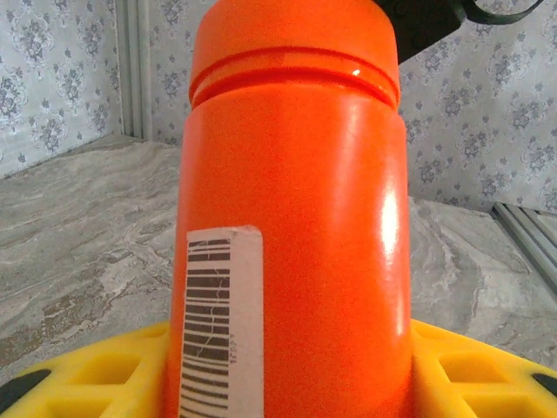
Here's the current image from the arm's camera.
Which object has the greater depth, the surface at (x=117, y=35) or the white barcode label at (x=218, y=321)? The surface at (x=117, y=35) is deeper.
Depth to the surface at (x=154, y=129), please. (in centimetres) Approximately 71.2 centimetres.
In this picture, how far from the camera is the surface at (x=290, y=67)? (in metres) Close to 0.060 metres.
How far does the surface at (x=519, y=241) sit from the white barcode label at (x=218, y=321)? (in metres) My estimate is 0.608 metres.
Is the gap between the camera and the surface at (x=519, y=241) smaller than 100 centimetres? yes
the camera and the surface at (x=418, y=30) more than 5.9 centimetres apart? yes
